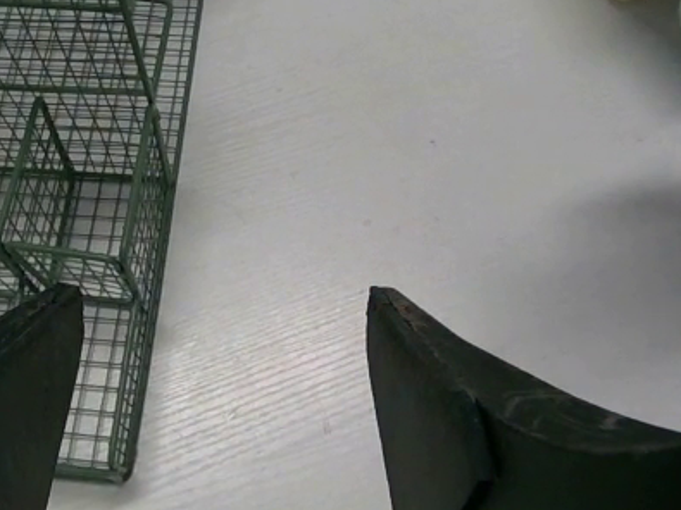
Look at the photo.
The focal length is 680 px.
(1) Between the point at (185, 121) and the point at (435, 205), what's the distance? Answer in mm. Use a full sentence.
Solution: The vector from the point at (185, 121) to the point at (435, 205) has a length of 165 millimeters.
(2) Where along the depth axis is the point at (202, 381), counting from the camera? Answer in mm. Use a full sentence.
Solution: From where the picture was taken, the point at (202, 381) is about 364 millimeters away.
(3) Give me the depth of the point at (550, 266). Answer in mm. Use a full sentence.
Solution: Seen from the camera, the point at (550, 266) lies at a depth of 407 millimeters.
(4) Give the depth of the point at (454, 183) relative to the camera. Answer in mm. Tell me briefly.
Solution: The depth of the point at (454, 183) is 423 millimeters.
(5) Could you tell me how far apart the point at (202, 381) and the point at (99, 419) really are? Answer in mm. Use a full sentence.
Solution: The distance from the point at (202, 381) to the point at (99, 419) is 58 millimeters.
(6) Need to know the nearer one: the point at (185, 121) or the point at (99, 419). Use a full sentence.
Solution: Between the point at (185, 121) and the point at (99, 419), the one closer to the camera is the point at (99, 419).
